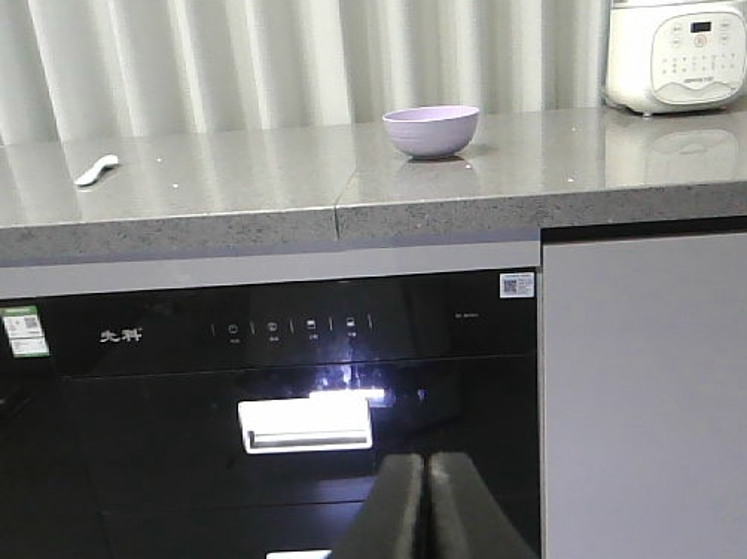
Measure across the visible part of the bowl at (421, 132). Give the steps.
Physical span ≈ 11.5 cm
Opposite edges: (387, 132), (473, 132)
Apparent span = 473 - 387 = 86 px
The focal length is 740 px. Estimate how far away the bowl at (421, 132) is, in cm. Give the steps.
Depth = focal length * physical span / apparent span = 740 * 11.5 / 86 = 99.0 cm
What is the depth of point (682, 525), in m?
0.98
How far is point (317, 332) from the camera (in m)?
0.88
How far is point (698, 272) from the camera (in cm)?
83.2
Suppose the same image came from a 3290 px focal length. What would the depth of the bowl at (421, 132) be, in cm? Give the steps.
Depth = focal length * physical span / apparent span = 3290 * 11.5 / 86 = 439.9 cm
